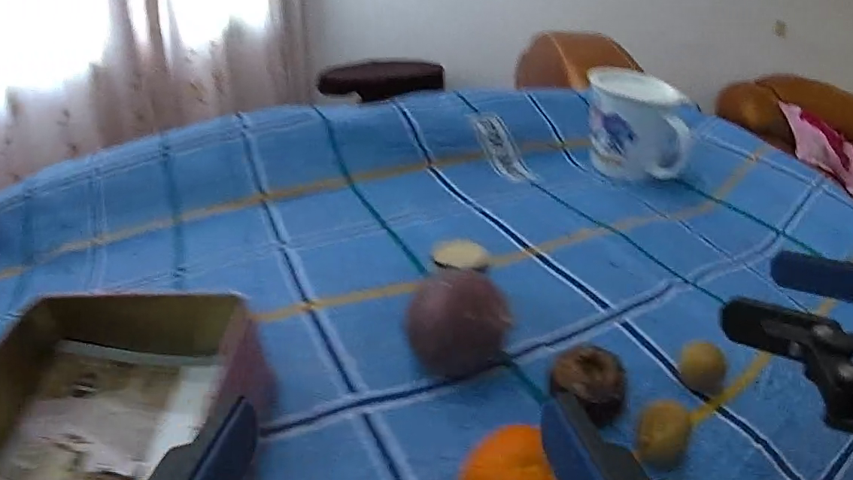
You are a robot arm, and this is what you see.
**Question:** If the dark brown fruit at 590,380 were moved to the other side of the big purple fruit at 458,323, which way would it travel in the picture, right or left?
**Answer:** left

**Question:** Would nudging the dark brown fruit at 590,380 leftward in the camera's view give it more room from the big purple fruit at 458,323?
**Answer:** no

